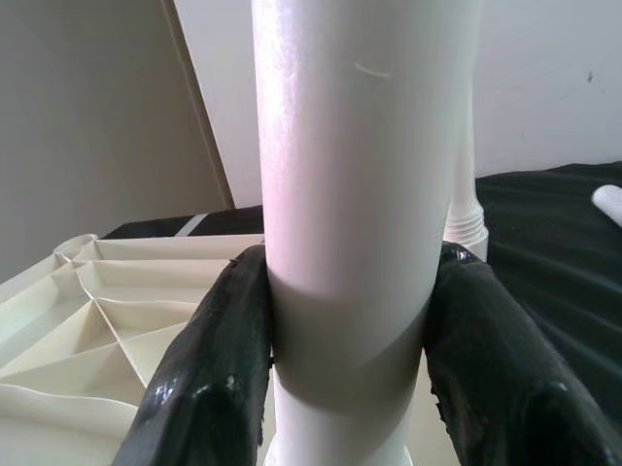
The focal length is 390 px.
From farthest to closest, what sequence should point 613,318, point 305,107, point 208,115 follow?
point 208,115, point 613,318, point 305,107

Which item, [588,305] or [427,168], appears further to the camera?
[588,305]

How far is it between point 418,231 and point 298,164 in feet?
0.07

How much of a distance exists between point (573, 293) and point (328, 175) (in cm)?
35.9

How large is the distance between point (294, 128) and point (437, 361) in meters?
0.05

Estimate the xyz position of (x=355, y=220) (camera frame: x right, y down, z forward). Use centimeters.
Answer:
(0.7, -0.1, 6.2)

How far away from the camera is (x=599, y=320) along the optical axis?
0.30 m

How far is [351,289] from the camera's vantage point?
2.62 inches

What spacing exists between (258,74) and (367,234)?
33 mm

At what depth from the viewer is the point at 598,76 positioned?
1.497 ft

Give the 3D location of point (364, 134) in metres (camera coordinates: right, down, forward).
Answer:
(0.008, -0.014, 0.058)

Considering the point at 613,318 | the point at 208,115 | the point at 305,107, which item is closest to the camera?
the point at 305,107

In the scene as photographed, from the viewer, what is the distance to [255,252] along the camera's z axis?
0.08 m

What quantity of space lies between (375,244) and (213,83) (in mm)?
604

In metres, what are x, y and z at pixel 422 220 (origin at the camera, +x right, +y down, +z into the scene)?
(0.019, -0.001, 0.065)

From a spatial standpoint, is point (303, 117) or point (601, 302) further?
point (601, 302)

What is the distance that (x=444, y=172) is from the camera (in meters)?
0.07

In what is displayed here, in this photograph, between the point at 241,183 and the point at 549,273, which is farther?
the point at 241,183

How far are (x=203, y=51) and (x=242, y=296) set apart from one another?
60.4 centimetres

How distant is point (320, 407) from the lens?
0.08 metres

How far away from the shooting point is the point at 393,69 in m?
0.06

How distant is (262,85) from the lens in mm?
66

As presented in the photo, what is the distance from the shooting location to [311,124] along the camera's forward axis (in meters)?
0.06
